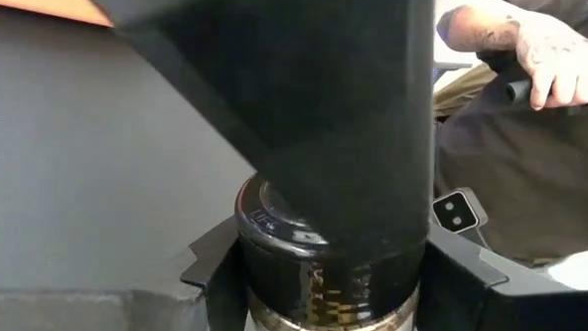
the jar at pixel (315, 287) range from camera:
6 cm
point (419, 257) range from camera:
7 cm
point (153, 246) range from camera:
22 cm
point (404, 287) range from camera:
7 cm
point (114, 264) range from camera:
20 cm
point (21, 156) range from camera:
21 cm
